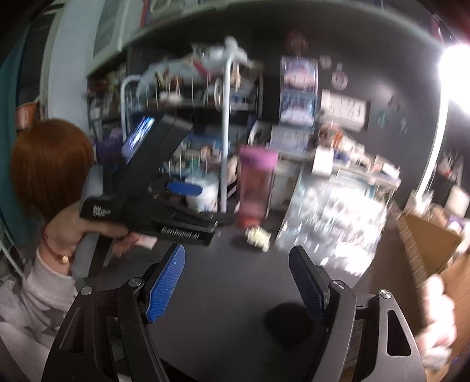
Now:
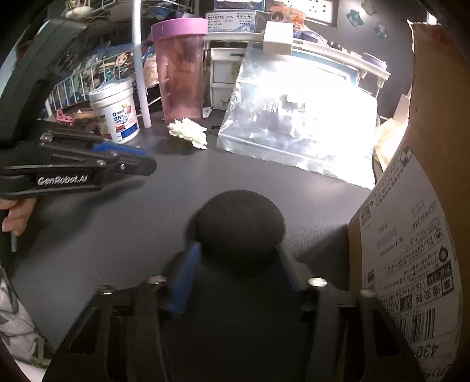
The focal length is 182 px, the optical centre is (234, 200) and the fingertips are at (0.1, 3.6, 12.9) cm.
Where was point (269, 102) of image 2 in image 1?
[310, 216]
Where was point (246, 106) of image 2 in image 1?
[295, 219]
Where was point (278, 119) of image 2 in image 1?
[315, 229]
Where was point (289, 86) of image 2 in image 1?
[325, 202]
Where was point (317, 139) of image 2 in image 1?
[338, 243]
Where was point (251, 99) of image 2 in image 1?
[299, 213]
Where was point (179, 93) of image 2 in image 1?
[252, 203]
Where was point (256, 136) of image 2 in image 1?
[299, 240]
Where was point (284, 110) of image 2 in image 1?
[319, 222]
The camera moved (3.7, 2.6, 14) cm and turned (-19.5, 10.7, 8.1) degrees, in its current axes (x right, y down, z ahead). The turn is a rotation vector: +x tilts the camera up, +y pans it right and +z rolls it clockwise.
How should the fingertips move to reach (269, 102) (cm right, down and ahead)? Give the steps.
Match in image 1: (310, 216)
Lens distortion: too large to triangulate
Depth by eye: about 21.3 cm
Right of the camera: about 4.7 cm
Down from the camera: about -13.0 cm
From the fingertips = (right, down, depth) - fingertips = (4.7, -13.0, 21.3) - (0.1, 3.6, 12.9) = (4.6, -16.6, 8.4) cm
Would the fingertips close on that exact spot? no
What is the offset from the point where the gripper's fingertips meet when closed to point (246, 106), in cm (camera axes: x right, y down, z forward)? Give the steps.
Match in image 1: (295, 219)
Lens distortion: too large to triangulate
Depth by eye: about 21.6 cm
Right of the camera: about 1.6 cm
Down from the camera: about -12.4 cm
From the fingertips = (right, down, depth) - fingertips = (1.6, -12.4, 21.6) - (0.1, 3.6, 12.9) = (1.5, -16.0, 8.7) cm
Would the fingertips close on that exact spot? no
